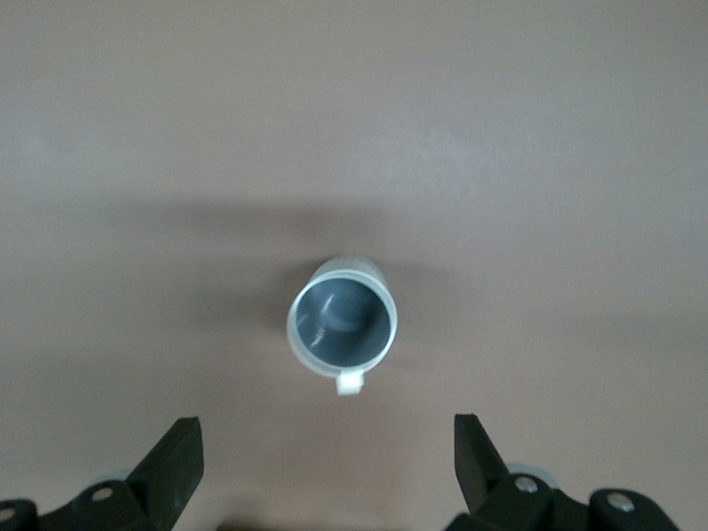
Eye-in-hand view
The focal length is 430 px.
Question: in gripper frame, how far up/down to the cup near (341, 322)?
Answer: 24 millimeters down

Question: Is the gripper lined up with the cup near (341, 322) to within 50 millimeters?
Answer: yes

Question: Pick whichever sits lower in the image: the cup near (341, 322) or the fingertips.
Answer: the fingertips

